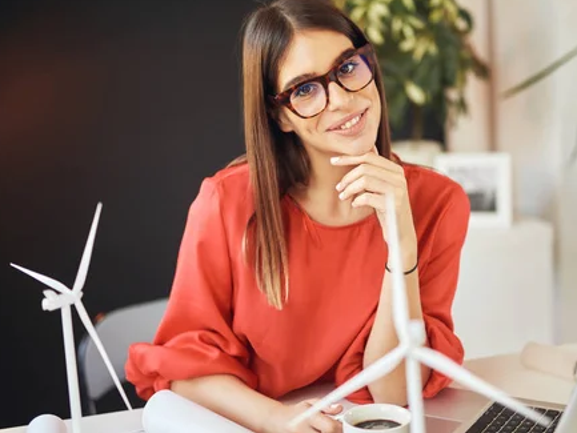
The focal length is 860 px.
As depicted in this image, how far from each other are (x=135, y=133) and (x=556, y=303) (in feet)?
5.65

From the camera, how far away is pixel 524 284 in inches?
121

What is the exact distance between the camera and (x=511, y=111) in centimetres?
345

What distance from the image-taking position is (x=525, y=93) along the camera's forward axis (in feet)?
11.0

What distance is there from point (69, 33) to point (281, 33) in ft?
5.52

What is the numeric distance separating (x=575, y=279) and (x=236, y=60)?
1.52 m

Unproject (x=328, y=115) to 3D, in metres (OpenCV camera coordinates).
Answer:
(0.07, -0.18, 1.56)

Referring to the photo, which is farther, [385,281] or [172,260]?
[172,260]

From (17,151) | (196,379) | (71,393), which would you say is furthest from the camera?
(17,151)

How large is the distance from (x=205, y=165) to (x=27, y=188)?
643 mm

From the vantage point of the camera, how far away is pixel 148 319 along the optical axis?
7.07ft

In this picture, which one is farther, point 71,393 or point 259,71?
point 259,71

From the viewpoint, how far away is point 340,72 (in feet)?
5.10

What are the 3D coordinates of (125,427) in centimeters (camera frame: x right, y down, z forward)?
(-27, 36, 147)

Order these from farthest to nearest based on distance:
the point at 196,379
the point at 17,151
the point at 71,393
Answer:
the point at 17,151 → the point at 196,379 → the point at 71,393

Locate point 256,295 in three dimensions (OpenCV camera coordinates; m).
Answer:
(-0.06, 0.15, 1.66)

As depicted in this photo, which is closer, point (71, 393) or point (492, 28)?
point (71, 393)

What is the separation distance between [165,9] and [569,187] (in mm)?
1624

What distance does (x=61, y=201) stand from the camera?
311 centimetres

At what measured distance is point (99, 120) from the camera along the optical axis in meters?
3.10

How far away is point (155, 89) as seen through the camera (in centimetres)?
316

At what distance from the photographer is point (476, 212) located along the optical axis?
313 centimetres

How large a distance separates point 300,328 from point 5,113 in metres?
1.78
